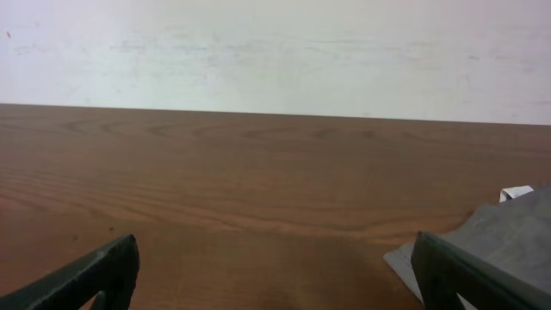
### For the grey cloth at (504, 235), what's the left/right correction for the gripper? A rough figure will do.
26 cm right.

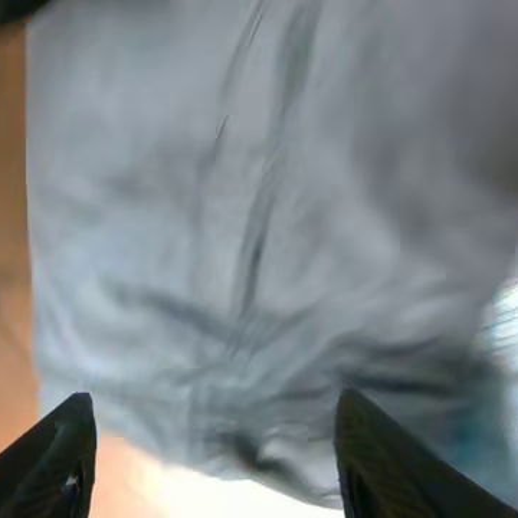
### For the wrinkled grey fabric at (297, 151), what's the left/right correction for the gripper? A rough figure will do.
4 cm right.

